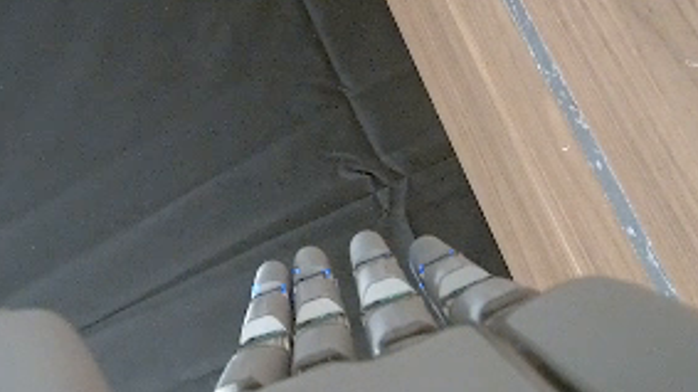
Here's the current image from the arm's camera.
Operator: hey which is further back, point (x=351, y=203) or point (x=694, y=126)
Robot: point (x=351, y=203)
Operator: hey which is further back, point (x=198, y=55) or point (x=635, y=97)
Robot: point (x=198, y=55)
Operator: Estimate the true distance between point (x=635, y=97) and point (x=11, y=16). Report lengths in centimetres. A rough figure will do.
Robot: 79
